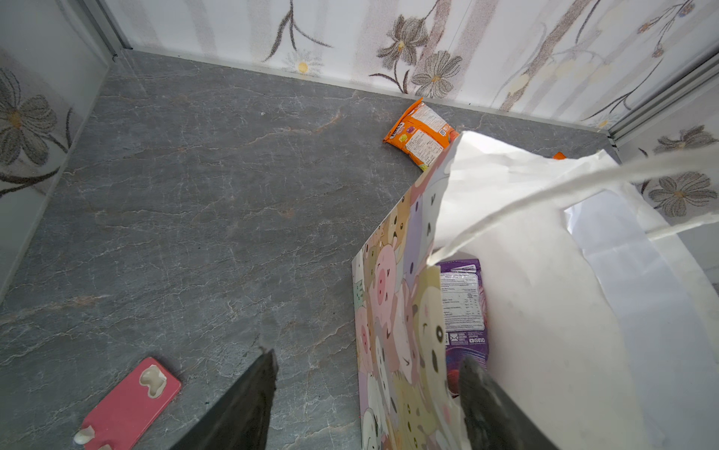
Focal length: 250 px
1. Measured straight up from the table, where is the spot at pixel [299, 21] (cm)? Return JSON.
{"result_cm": 7.3}
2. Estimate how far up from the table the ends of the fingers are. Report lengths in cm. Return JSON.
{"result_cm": 25.3}
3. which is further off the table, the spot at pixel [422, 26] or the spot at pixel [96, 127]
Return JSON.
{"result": "spot at pixel [422, 26]"}
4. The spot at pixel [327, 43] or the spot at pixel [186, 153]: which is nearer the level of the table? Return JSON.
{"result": "spot at pixel [186, 153]"}
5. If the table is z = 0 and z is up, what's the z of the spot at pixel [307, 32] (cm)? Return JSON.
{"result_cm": 5.8}
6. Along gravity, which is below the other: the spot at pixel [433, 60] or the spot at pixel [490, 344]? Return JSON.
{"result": "spot at pixel [433, 60]"}
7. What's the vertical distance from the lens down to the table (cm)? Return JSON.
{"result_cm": 35.7}
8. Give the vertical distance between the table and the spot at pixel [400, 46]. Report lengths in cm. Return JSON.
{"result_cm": 6.8}
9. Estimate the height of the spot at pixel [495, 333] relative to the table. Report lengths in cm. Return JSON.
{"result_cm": 10.5}
